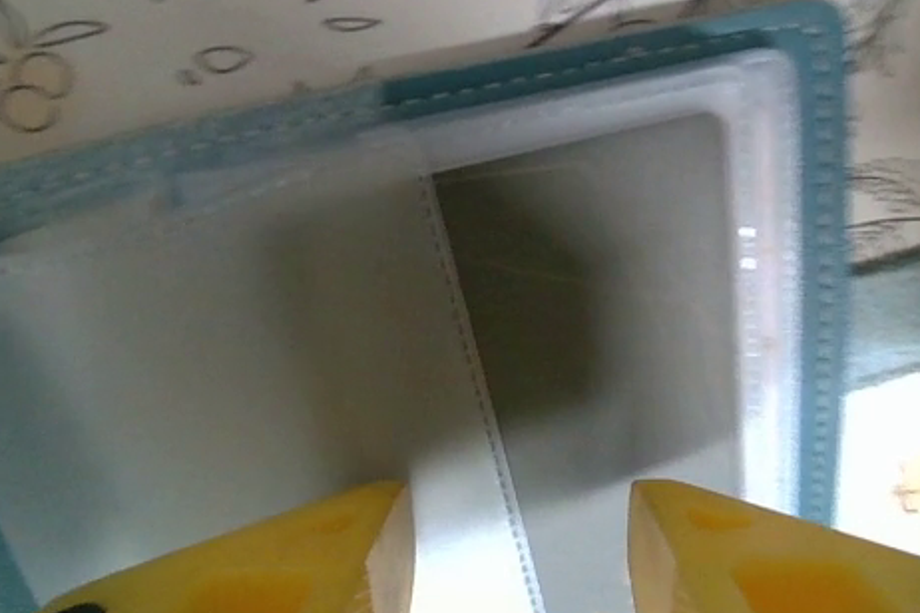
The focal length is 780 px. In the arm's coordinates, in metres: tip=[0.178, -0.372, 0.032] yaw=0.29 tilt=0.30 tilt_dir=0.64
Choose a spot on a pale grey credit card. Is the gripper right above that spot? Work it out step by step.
Pale grey credit card: pixel (608, 285)
Where the gripper would land: (496, 450)
Gap right in the picture ≈ 0.016 m
Gap up in the picture ≈ 0.022 m
Picture right, in the arm's axes = (cos(yaw), sin(yaw)) = (cos(0.29), sin(0.29)) = (0.958, 0.286)
Picture up, in the arm's axes = (-sin(yaw), cos(yaw)) = (-0.286, 0.958)
Move = gap right * picture right + gap up * picture up = 0.016 * (0.958, 0.286) + 0.022 * (-0.286, 0.958) = (0.009, 0.026) m
New position = tip + move = (0.178, -0.372) + (0.009, 0.026) = (0.187, -0.346) m
Length of the move = sqrt(0.009^2 + 0.026^2) = 0.028 m
Lined up (within 0.02 m)? 0.028 >= 0.02, so no
